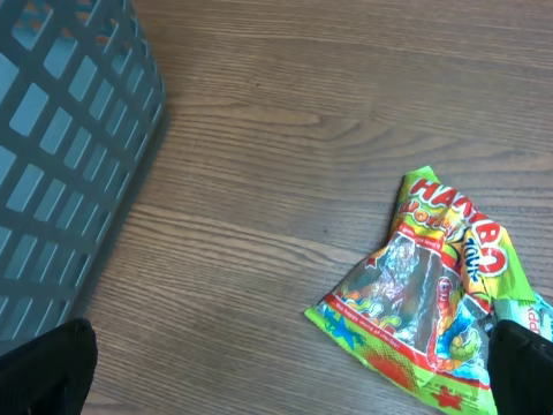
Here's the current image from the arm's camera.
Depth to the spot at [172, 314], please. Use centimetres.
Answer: It's 32.0 cm away.
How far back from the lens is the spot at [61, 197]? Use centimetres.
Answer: It's roughly 24.0 cm from the lens.
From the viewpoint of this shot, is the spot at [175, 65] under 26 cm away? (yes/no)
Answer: no
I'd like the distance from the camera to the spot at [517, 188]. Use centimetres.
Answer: Roughly 31.6 cm.
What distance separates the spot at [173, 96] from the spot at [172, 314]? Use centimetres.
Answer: Somewhere around 21.7 cm.
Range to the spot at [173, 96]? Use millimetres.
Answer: I'd estimate 389 mm.
